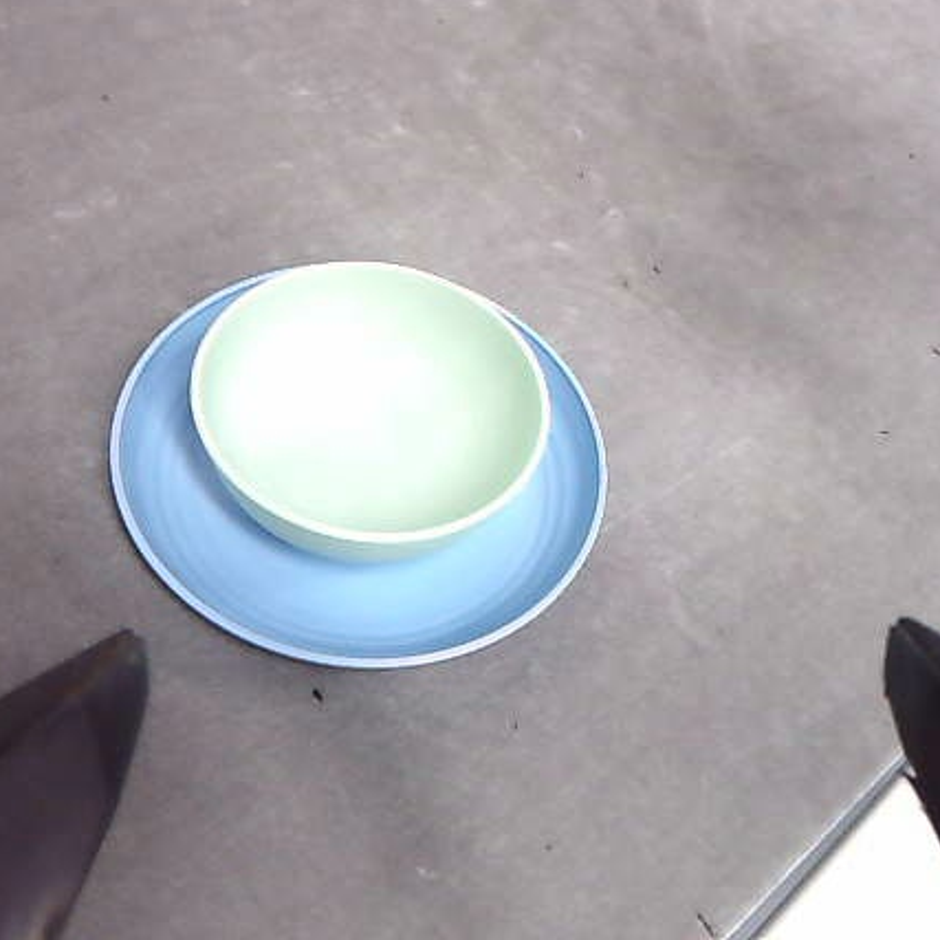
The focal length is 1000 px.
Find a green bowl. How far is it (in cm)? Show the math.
Pixel: (368, 401)
Edges: (225, 483), (509, 325)
Size in the image = sqrt((509 - 225)**2 + (483 - 325)**2) = 325 px
Physical size ~ 13.8 cm
Distance = focal length * physical size / size in the image = 1000 * 13.8 / 325 = 42.5 cm
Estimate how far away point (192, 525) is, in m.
0.391
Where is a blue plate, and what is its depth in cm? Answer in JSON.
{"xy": [443, 604], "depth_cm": 39.8}
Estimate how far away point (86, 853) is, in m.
0.109
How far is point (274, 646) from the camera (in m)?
0.363
